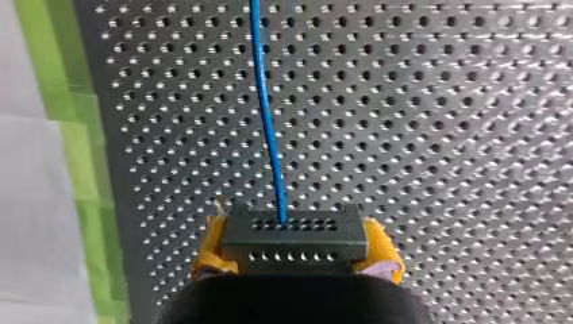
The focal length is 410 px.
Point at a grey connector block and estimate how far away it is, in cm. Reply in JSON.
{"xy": [311, 246], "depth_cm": 11.4}
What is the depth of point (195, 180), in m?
0.381
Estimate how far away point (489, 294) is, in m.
0.402
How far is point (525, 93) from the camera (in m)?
0.318
